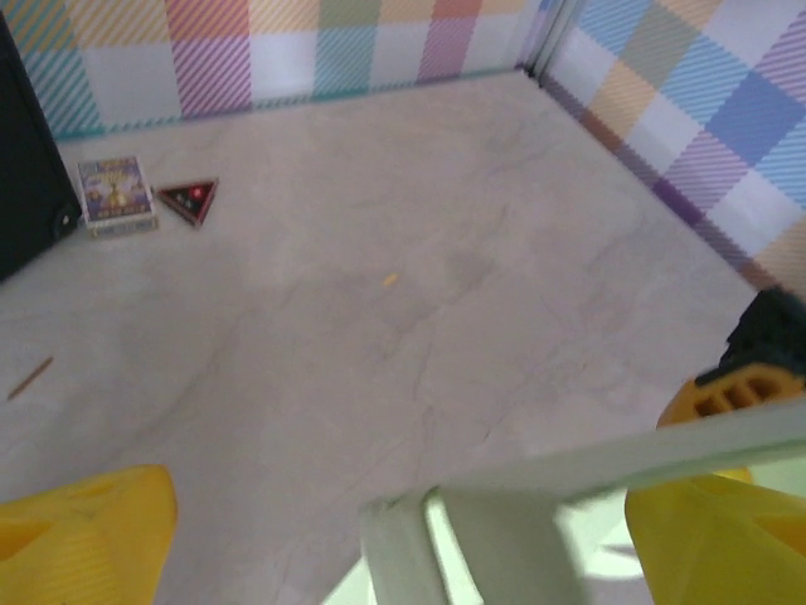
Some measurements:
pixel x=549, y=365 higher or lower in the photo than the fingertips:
Higher.
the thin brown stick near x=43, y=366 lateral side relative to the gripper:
Left.
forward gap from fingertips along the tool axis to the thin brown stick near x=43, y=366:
25.4 centimeters.
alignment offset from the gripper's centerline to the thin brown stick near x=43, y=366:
27.4 centimeters left, 13.8 centimeters down.
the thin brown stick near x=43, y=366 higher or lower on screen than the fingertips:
Higher.
